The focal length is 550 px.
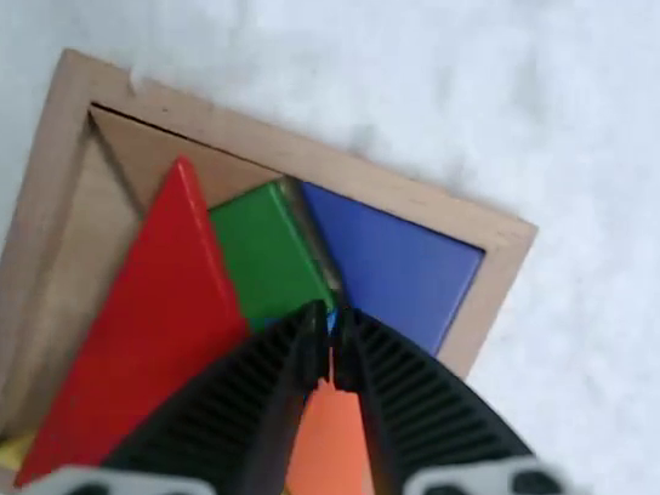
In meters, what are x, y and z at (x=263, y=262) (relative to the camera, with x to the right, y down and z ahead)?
(-0.016, 0.004, 0.132)

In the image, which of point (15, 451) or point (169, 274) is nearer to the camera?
point (169, 274)

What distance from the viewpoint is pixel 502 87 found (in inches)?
5.02

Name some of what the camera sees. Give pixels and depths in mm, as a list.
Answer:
- tray floor (75, 242): 142 mm
- large red triangle (149, 325): 133 mm

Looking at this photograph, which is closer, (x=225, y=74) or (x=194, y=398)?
(x=194, y=398)

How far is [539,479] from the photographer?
0.076 metres

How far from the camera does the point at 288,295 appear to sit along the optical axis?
0.436 feet

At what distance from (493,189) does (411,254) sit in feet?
0.086

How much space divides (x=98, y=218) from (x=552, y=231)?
0.371ft

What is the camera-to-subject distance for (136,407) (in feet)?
0.446

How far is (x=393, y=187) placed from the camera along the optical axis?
0.127 m

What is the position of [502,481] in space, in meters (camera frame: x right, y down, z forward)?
(0.024, 0.032, 0.075)

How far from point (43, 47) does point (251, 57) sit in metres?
0.050

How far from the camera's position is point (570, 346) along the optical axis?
0.460 feet

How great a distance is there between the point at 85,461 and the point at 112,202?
0.065 m

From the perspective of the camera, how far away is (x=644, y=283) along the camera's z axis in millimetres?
135

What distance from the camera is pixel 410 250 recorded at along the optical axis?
0.129 metres

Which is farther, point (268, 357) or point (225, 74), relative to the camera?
point (225, 74)
